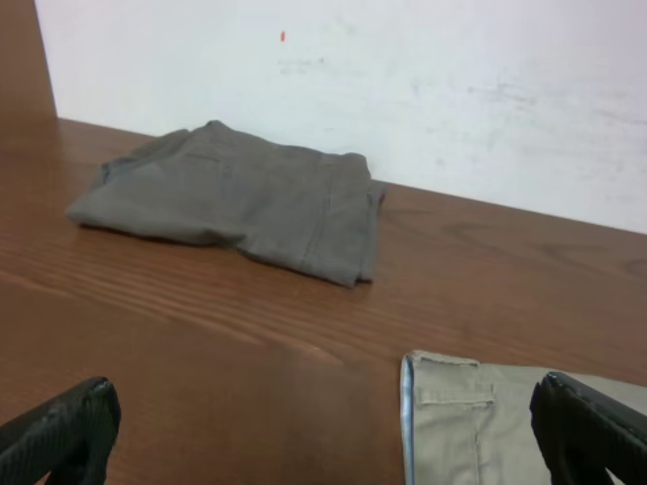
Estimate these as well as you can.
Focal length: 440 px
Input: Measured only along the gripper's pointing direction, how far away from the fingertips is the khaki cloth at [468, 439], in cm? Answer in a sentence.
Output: Looking down the gripper's axis, the fingertips are behind the khaki cloth at [468, 439] by 10.8 cm.
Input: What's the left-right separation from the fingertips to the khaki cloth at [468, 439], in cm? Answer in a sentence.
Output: The TCP must translate sideways to align with the khaki cloth at [468, 439], by 8.4 cm to the right.
